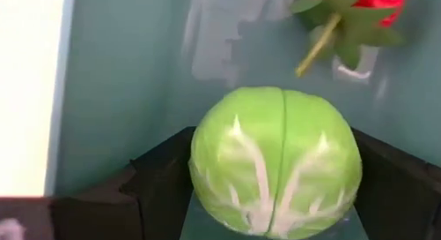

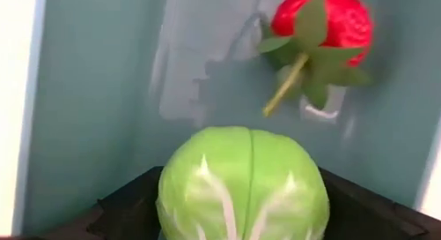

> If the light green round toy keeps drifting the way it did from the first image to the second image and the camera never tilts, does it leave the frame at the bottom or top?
bottom
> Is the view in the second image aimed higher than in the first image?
yes
